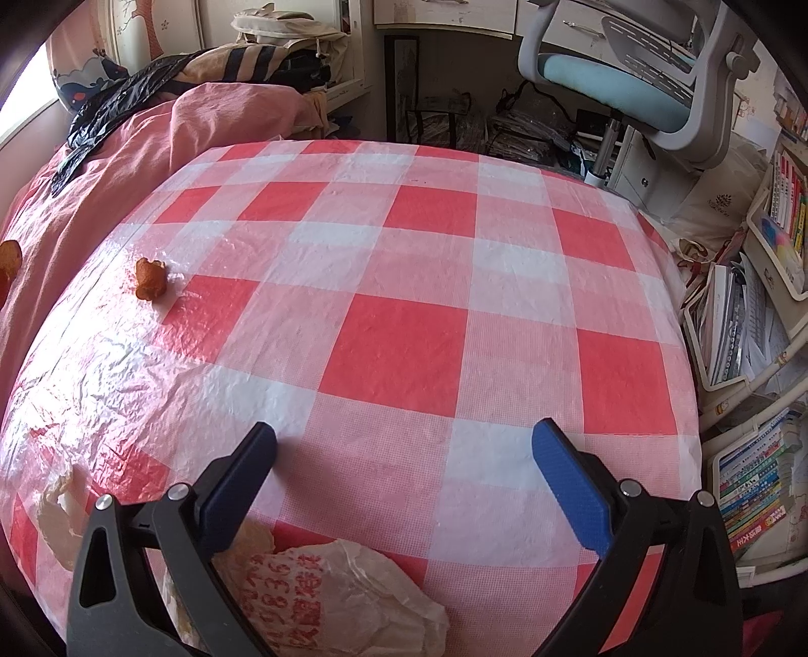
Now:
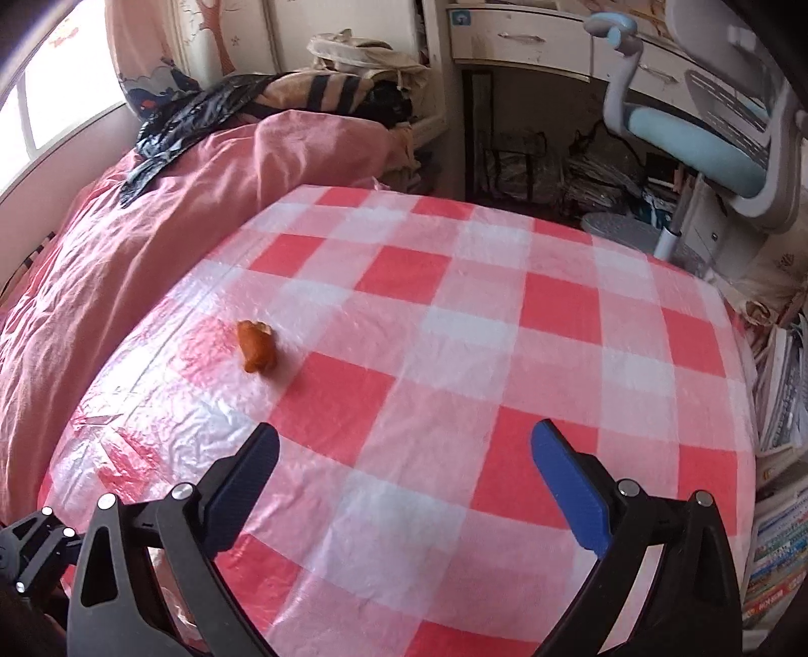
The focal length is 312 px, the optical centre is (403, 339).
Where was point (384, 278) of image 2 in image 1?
[264, 206]
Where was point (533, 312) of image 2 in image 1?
[400, 215]
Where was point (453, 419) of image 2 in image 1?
[308, 309]
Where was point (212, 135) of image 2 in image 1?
[134, 116]
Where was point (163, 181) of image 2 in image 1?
[89, 165]
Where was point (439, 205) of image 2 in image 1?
[327, 145]
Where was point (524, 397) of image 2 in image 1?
[381, 284]
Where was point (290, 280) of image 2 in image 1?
[187, 224]
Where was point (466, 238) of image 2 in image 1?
[346, 166]
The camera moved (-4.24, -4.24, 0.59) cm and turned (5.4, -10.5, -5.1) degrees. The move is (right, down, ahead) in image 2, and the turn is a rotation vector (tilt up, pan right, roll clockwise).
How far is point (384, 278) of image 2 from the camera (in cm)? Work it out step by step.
In image 1: (264, 206)
Lens distortion: too large to triangulate
Estimated depth: about 21.8 cm
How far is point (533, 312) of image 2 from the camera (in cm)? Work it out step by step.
In image 1: (400, 215)
Lens distortion: too large to triangulate
Estimated depth: about 18.4 cm
